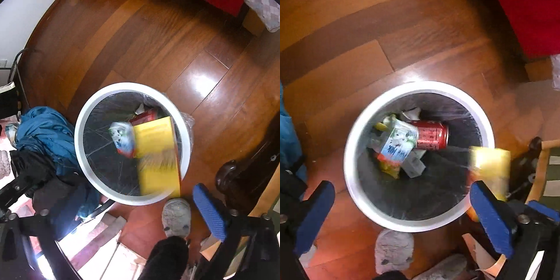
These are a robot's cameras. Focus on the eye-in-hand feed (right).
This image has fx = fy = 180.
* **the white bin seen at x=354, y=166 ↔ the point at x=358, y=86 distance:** 12 inches
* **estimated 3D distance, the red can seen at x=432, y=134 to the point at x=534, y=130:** 25 inches
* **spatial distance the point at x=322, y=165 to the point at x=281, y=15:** 22 inches
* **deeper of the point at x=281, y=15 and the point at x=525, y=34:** The point at x=525, y=34
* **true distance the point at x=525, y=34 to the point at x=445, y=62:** 14 inches
